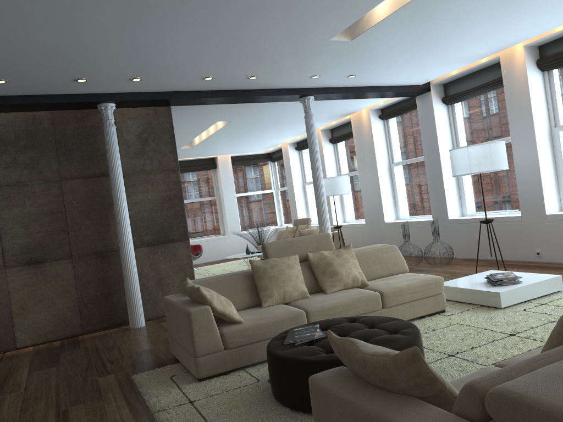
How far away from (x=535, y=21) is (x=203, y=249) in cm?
1029

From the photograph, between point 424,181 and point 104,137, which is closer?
point 104,137

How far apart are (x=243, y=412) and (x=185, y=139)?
8.03m

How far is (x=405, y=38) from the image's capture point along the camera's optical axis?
560 centimetres

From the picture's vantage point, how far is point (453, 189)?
841 cm

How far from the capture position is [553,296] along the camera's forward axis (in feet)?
15.9

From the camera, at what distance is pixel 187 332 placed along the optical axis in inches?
152

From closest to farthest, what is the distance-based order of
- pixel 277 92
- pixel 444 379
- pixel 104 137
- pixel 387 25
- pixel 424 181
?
pixel 444 379
pixel 387 25
pixel 104 137
pixel 277 92
pixel 424 181

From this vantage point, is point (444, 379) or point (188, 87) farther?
point (188, 87)

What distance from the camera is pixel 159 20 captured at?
415 centimetres

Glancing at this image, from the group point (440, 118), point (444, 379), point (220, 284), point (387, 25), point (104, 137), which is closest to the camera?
point (444, 379)

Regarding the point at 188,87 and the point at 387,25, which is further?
the point at 188,87

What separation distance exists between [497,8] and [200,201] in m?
10.5

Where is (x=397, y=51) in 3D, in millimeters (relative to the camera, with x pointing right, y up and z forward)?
(1445, 1985, 6060)

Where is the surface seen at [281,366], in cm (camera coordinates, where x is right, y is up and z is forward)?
(0, -97, 303)

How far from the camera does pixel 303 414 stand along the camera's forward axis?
294cm

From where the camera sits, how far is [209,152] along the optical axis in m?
13.1

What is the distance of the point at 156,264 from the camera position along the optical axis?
6675mm

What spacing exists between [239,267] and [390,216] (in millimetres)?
3703

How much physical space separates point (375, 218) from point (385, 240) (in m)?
0.52

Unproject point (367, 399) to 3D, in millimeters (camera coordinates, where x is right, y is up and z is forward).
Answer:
(292, -642, 1656)

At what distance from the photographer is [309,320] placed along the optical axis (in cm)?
418

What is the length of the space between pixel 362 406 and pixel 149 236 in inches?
215
